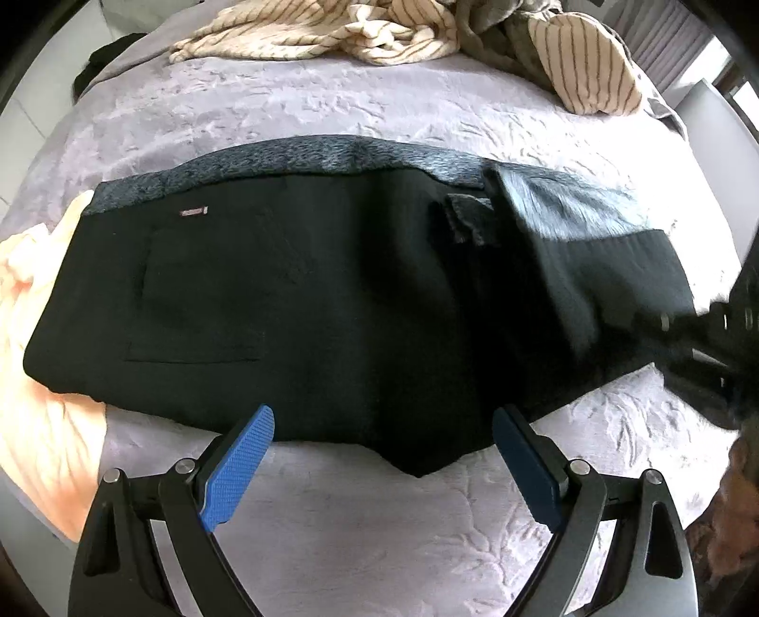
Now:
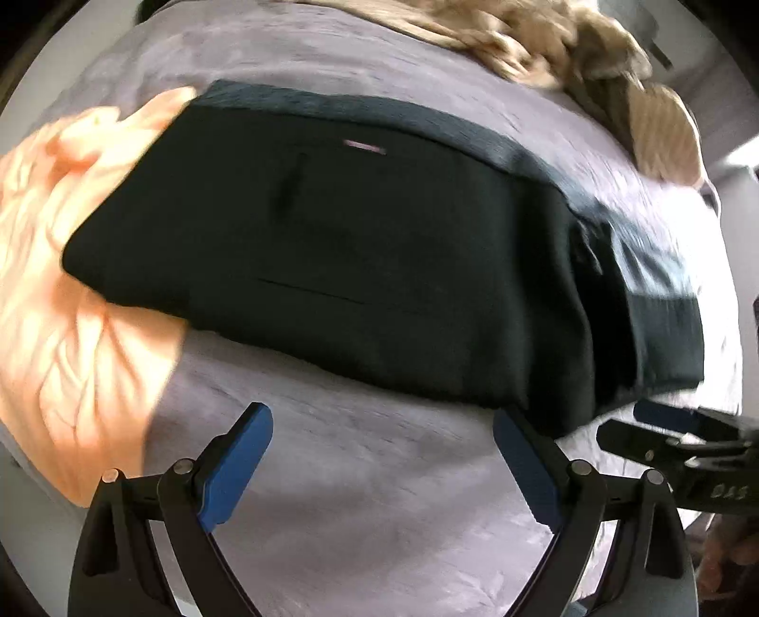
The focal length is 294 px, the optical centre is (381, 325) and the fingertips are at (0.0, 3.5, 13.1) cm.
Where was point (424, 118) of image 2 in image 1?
[242, 158]
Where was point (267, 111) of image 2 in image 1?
[128, 206]
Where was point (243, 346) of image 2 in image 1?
[133, 412]
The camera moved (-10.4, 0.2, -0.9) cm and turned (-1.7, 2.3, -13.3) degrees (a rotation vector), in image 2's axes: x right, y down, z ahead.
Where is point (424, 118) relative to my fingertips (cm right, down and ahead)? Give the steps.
Same point in image 1: (242, 158)
Lens distortion: too large to triangulate
Estimated depth ≈ 17.0 cm
Right of the camera ≈ 3.1 cm
Down from the camera ≈ -14.7 cm
Offset = (right, down, depth) - fingertips = (3.1, -14.7, 17.0) - (0.0, 3.5, 13.1) = (3.1, -18.2, 3.9) cm
Is that point where the fingertips would close? no
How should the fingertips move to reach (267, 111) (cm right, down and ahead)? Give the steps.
Same point in image 1: (128, 206)
Lens distortion: too large to triangulate
Estimated depth ≈ 15.6 cm
Right of the camera ≈ -8.1 cm
Down from the camera ≈ -15.2 cm
Offset = (right, down, depth) - fingertips = (-8.1, -15.2, 15.6) - (0.0, 3.5, 13.1) = (-8.1, -18.7, 2.5) cm
Is that point where the fingertips would close? no
